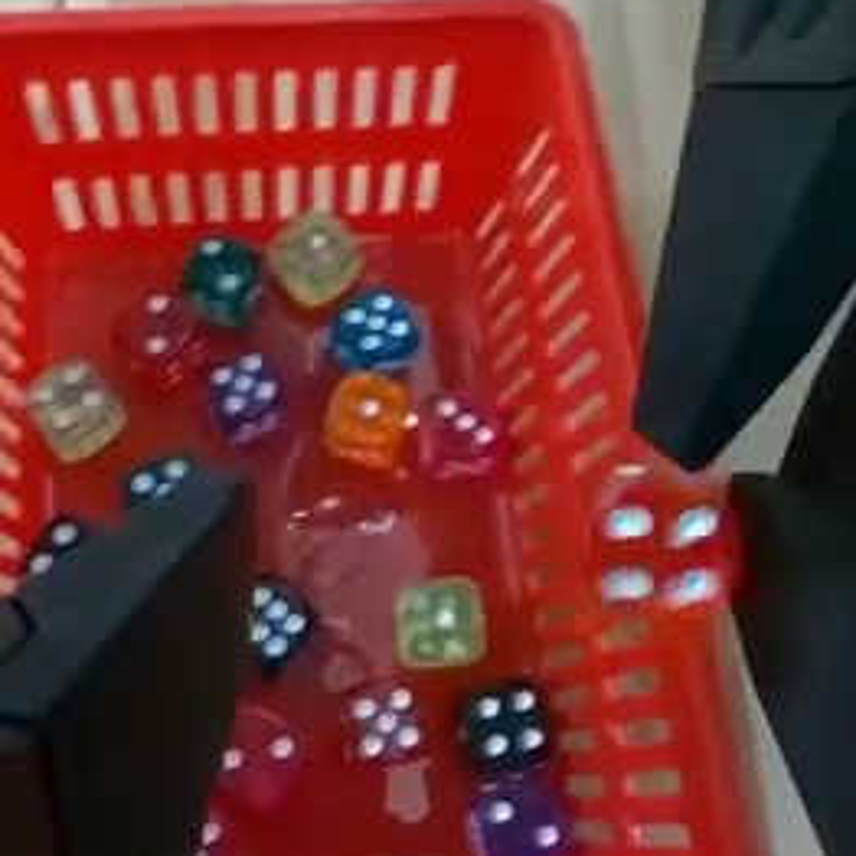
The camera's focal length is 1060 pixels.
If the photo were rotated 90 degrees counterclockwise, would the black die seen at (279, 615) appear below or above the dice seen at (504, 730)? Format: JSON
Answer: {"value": "below"}
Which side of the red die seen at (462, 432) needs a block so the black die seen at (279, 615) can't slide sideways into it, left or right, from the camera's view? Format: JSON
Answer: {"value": "left"}
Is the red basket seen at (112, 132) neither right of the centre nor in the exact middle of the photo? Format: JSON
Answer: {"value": "yes"}
